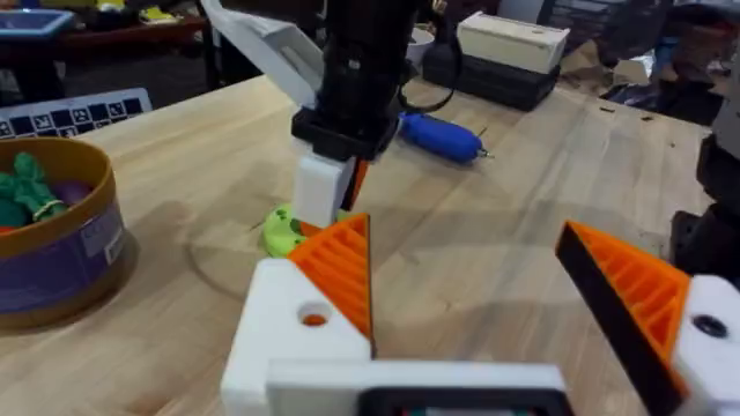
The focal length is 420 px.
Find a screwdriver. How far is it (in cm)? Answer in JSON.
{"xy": [439, 138], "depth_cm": 57.9}
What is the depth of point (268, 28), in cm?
31.4
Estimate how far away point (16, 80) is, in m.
1.270
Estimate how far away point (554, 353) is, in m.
0.346
